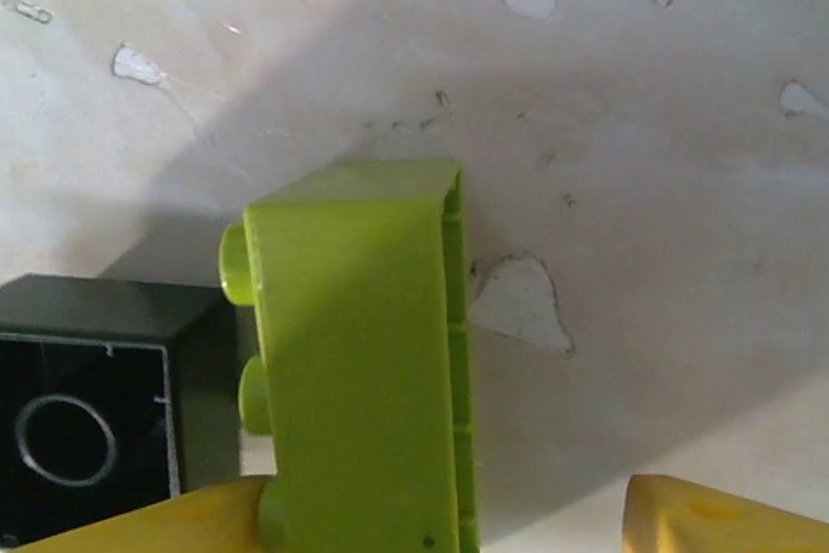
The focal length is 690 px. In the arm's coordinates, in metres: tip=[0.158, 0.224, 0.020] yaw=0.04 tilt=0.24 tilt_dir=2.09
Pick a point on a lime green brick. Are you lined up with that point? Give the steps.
Lime green brick: at (365, 400)
Where the gripper would land: (455, 509)
Error right in the picture ≈ -0.008 m
Error up in the picture ≈ 0.024 m
Picture right, in the arm's axes = (cos(yaw), sin(yaw)) = (cos(0.04), sin(0.04)) = (0.999, 0.040)
Picture up, in the arm's axes = (-sin(yaw), cos(yaw)) = (-0.040, 0.999)
Move = error right × picture right + error up × picture up = -0.008 × (0.999, 0.040) + 0.024 × (-0.040, 0.999) = (-0.009, 0.024) m
Target = tip + move = (0.158, 0.224) + (-0.009, 0.024) = (0.149, 0.248) m
Length of the move = √((-0.009)² + 0.024²) = 0.026 m
Lined up (within 0.02 m)? 0.026 ≥ 0.02, so no
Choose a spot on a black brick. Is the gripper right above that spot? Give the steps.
Black brick: at (60, 435)
Where the gripper would land: (455, 509)
Error right in the picture ≈ -0.051 m
Error up in the picture ≈ 0.013 m
Picture right, in the arm's axes = (cos(yaw), sin(yaw)) = (cos(0.04), sin(0.04)) = (0.999, 0.040)
Picture up, in the arm's axes = (-sin(yaw), cos(yaw)) = (-0.040, 0.999)
Move = error right × picture right + error up × picture up = -0.051 × (0.999, 0.040) + 0.013 × (-0.040, 0.999) = (-0.051, 0.011) m
Target = tip + move = (0.158, 0.224) + (-0.051, 0.011) = (0.107, 0.235) m
Length of the move = √((-0.051)² + 0.011²) = 0.052 m
Lined up (within 0.02 m)? 0.052 ≥ 0.02, so no
